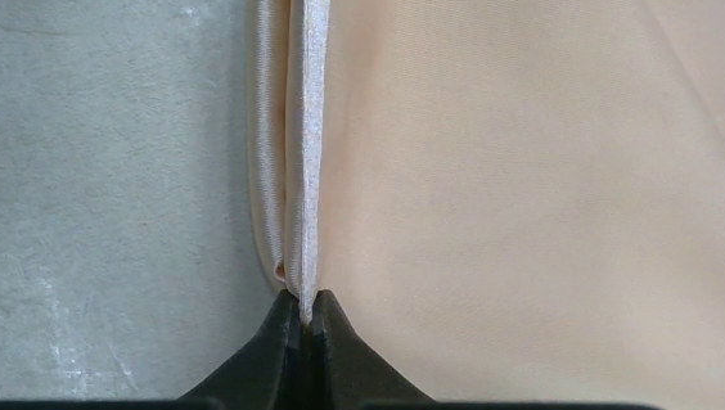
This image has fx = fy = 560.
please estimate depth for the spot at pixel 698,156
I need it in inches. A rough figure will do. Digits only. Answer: 8
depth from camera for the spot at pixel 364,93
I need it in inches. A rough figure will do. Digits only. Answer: 6
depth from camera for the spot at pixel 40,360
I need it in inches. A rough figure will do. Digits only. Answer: 6
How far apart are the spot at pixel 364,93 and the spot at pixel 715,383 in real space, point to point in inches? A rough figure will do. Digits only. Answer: 7
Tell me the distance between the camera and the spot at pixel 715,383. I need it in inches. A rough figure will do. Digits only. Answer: 8
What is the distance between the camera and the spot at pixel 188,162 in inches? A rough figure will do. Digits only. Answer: 6
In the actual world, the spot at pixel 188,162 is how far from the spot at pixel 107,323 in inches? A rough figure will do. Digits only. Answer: 2
